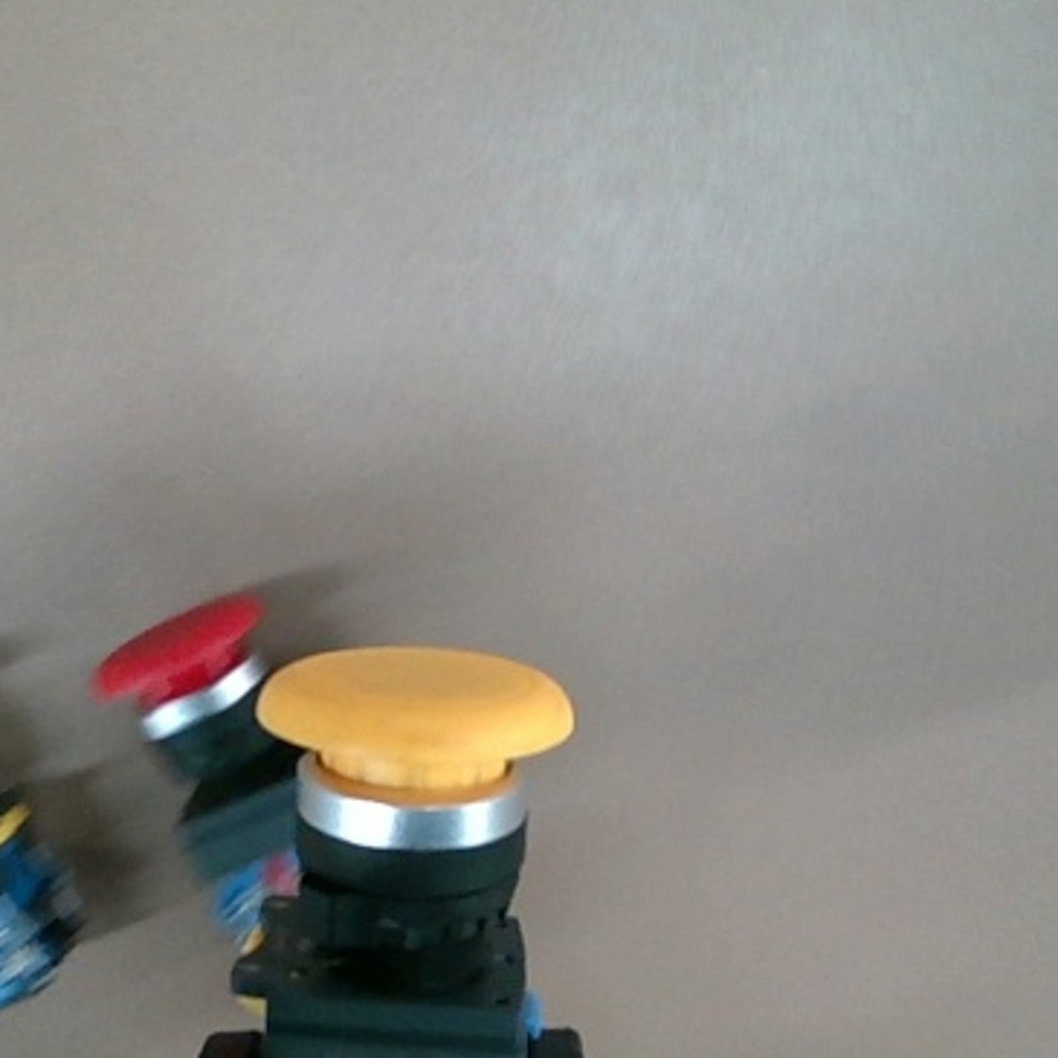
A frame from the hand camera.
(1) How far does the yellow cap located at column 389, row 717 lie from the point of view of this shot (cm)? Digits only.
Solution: 14.2
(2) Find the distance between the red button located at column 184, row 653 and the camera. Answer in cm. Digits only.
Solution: 23.1
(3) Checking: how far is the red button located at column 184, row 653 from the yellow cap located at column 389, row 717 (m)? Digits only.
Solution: 0.102
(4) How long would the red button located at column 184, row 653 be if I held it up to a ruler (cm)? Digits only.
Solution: 3.7
